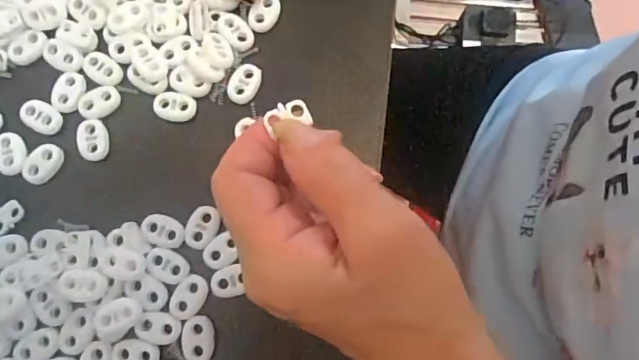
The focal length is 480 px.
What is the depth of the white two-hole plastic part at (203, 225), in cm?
24.5
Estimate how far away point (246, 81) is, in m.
0.257
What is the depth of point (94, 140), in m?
0.253
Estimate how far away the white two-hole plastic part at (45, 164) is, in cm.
25.3
